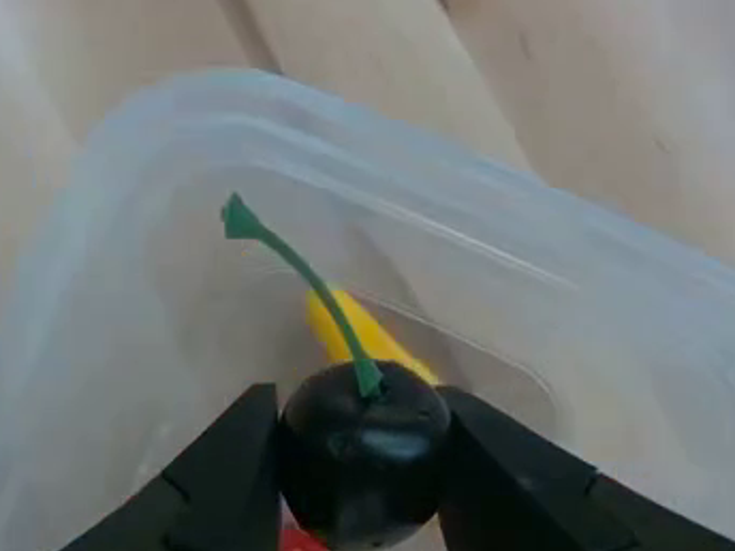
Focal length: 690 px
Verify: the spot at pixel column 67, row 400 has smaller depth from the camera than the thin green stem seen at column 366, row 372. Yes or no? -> no
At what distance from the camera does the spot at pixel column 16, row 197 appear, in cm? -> 15.0
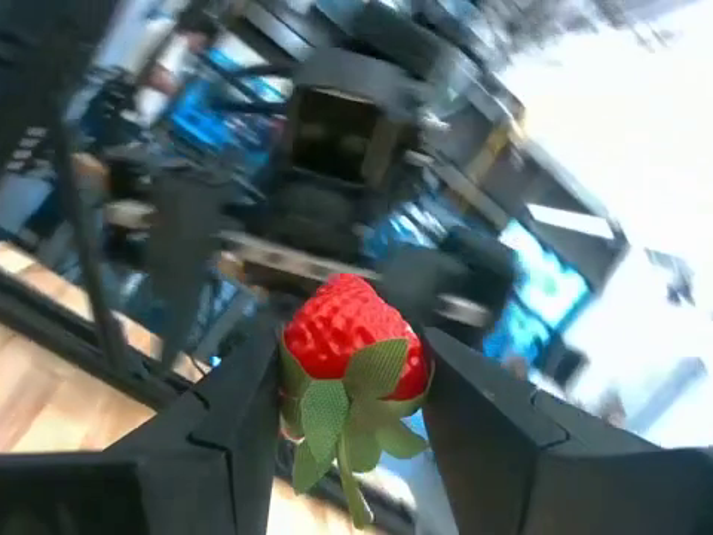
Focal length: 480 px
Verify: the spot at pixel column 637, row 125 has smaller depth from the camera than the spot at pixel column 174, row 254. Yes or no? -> no
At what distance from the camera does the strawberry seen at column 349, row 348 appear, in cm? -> 9.2
